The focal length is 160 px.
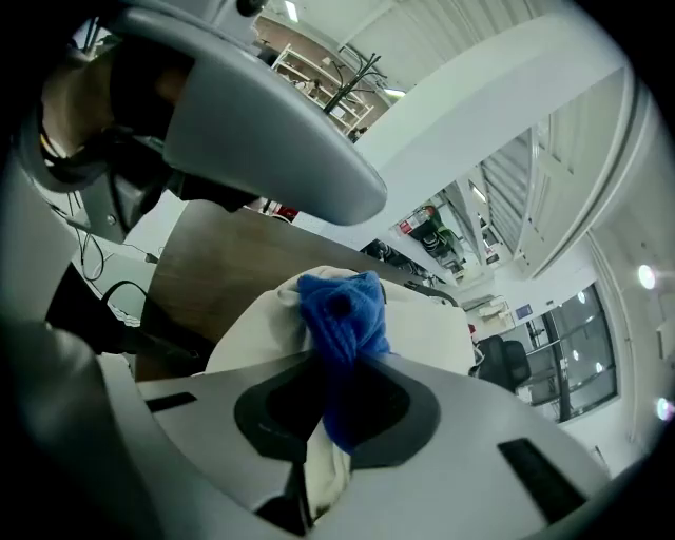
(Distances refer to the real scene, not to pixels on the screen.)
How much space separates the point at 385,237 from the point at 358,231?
0.851 feet

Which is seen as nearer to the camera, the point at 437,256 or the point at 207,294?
the point at 207,294

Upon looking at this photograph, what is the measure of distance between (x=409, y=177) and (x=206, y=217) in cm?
47.6

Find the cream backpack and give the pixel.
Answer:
(428, 331)

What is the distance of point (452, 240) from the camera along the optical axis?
123.8 cm

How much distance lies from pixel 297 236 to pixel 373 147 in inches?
14.11

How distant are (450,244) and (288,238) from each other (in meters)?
1.40

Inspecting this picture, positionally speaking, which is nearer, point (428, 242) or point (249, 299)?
point (249, 299)

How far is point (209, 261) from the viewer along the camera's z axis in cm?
17.4

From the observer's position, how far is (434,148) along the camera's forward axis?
1.011 ft

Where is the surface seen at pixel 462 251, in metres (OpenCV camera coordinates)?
(1.203, -0.191, 1.359)

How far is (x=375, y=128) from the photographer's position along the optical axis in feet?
1.33

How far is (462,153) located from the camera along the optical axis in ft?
1.04

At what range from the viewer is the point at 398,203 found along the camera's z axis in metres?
0.47

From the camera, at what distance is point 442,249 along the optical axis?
123.0cm

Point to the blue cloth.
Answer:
(341, 311)

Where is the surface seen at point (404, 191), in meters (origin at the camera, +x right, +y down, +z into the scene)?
(0.186, -0.237, 0.428)

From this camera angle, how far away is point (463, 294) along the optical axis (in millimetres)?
4236

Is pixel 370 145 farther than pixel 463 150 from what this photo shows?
Yes
